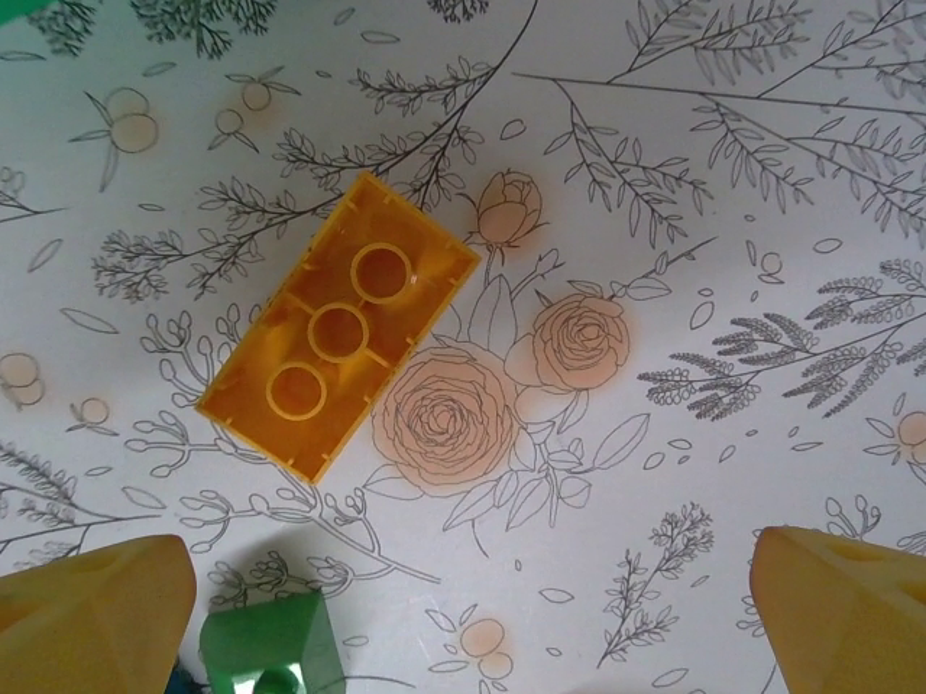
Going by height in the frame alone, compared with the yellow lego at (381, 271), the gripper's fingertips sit lower.
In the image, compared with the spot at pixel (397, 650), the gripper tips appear higher.
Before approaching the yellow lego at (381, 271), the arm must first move 2.0 cm left and 3.4 cm up.
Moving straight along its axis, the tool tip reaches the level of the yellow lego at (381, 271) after 5.2 cm.
